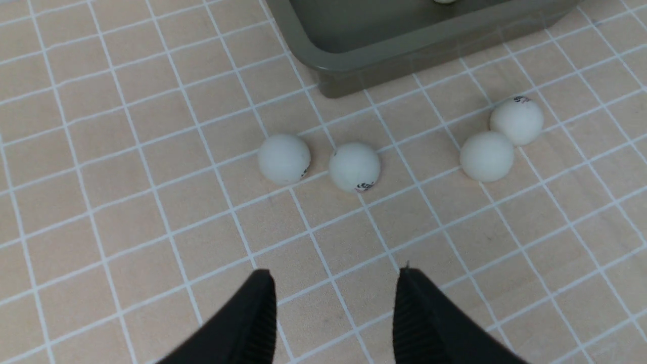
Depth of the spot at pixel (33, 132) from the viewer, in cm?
36.2 centimetres
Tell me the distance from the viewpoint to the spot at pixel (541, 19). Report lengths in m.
0.398 metres
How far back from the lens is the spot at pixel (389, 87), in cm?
40.4 centimetres
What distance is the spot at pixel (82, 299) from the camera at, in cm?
31.7 centimetres
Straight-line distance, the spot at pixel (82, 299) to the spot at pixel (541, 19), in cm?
42.8 centimetres
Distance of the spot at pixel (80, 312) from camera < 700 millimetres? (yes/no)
yes
